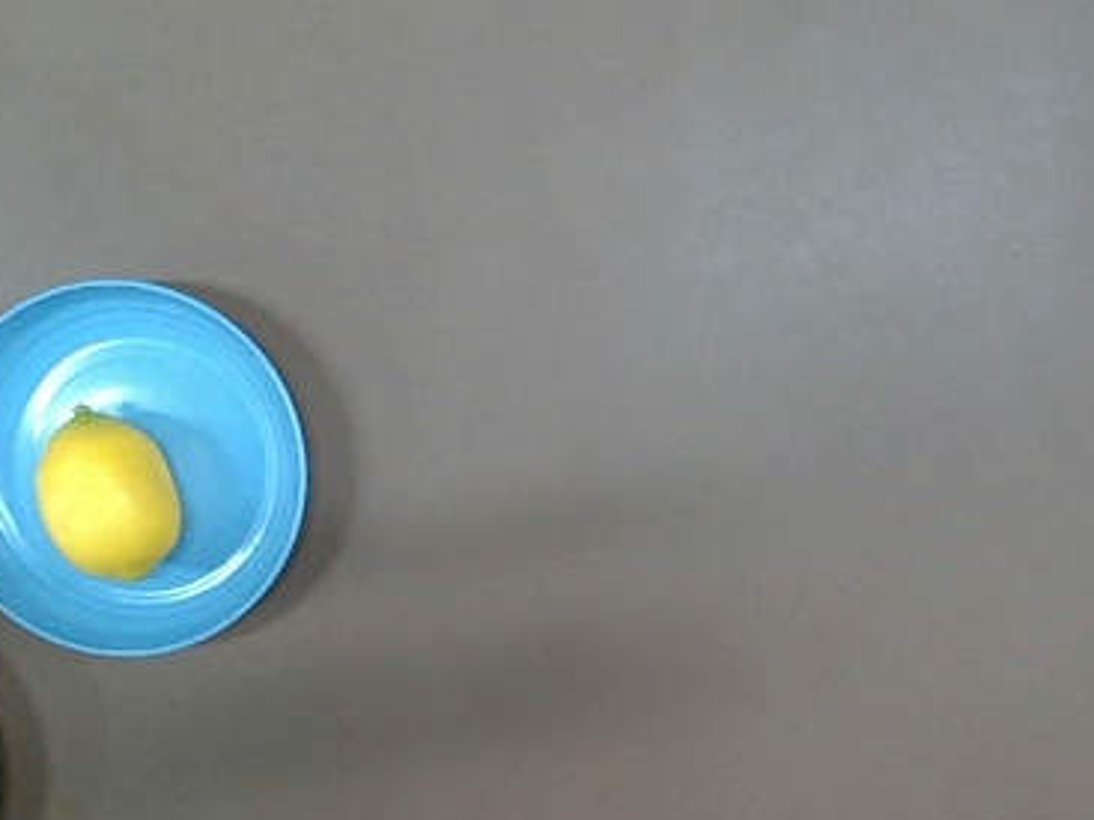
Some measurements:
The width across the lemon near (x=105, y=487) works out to seventy-three millimetres.
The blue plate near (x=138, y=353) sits six hundred ten millimetres from the camera.
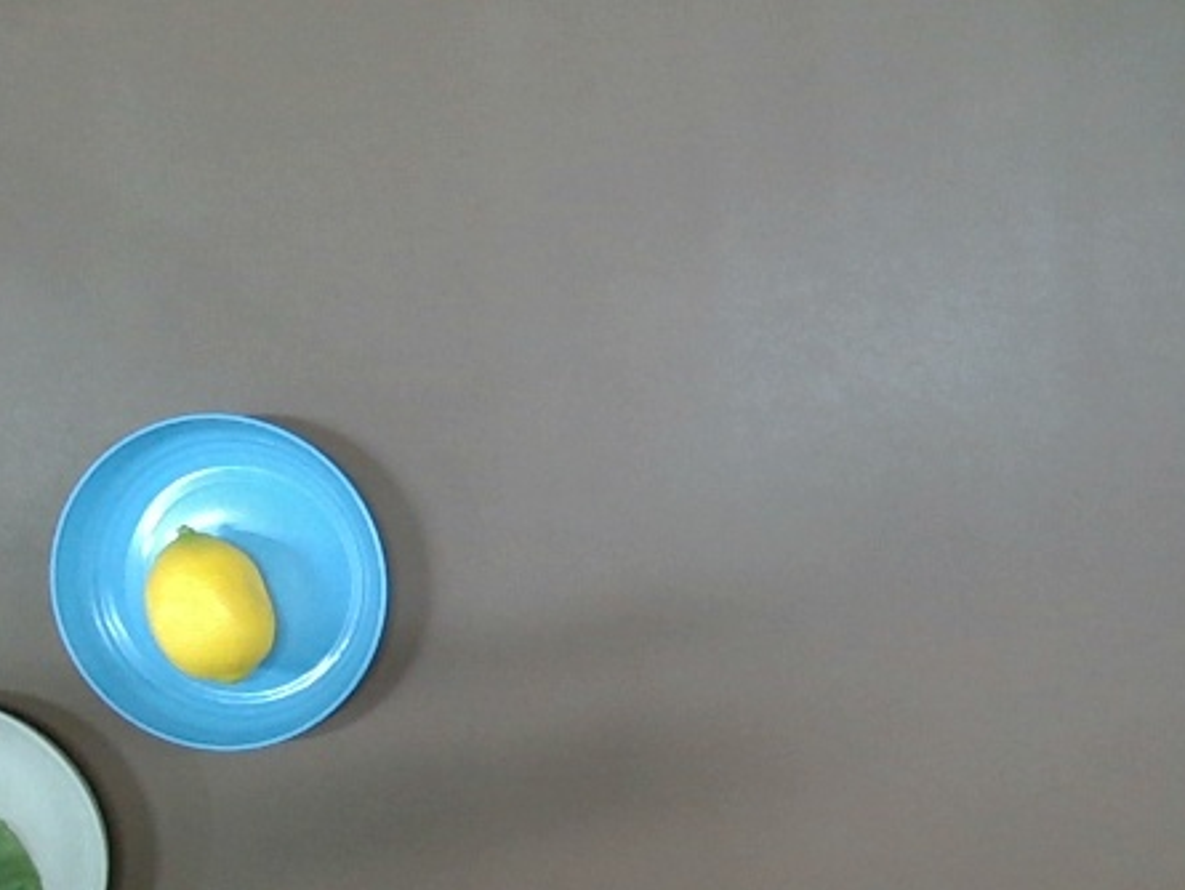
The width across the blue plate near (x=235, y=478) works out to one hundred ninety-eight millimetres.
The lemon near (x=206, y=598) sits five hundred sixty-three millimetres from the camera.
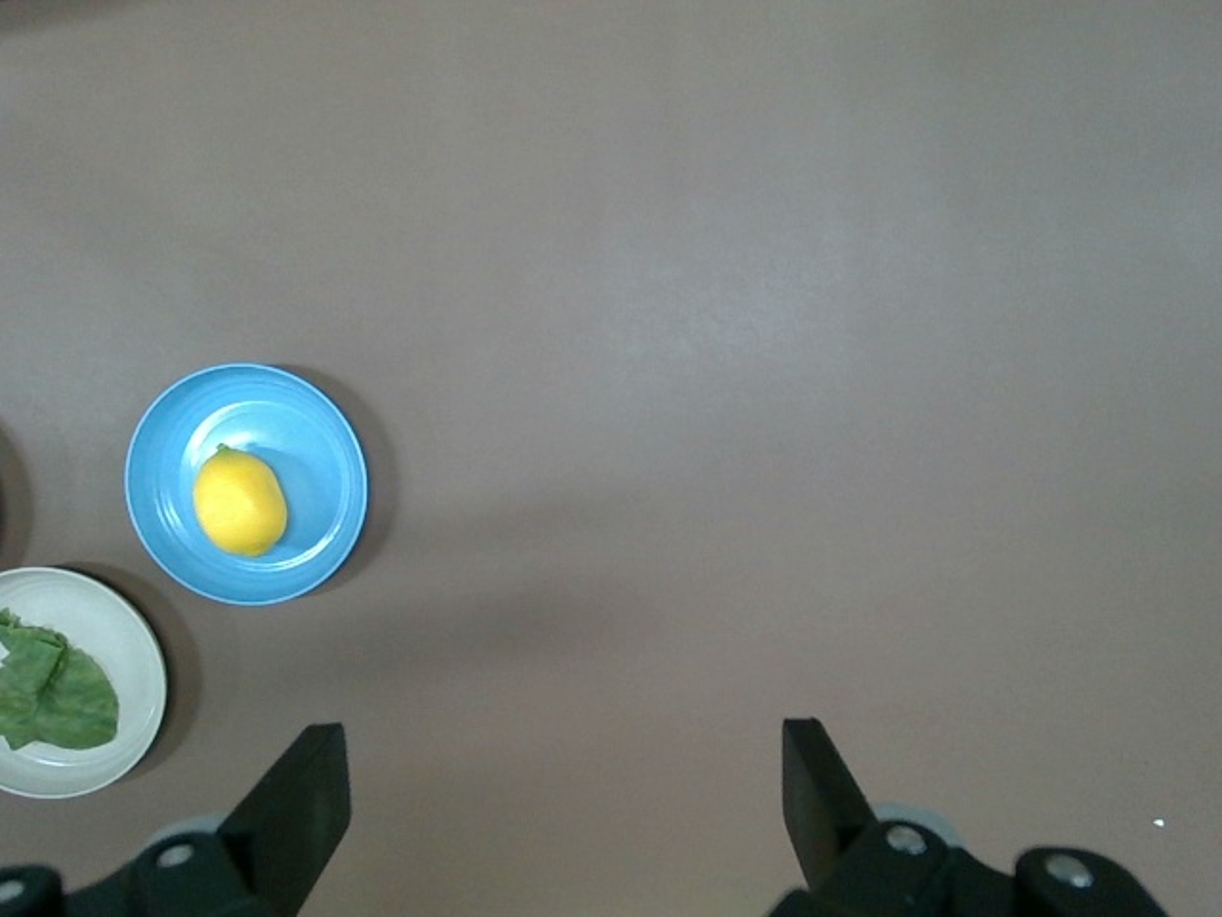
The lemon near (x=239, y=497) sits five hundred sixty-two millimetres from the camera.
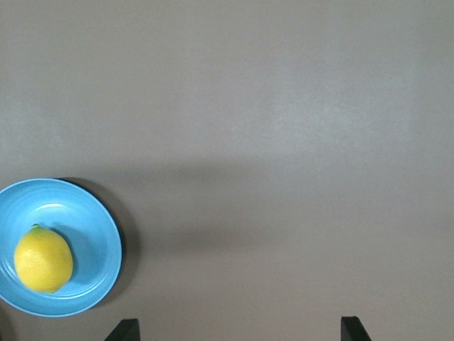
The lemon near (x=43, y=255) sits four hundred thirty-two millimetres from the camera.
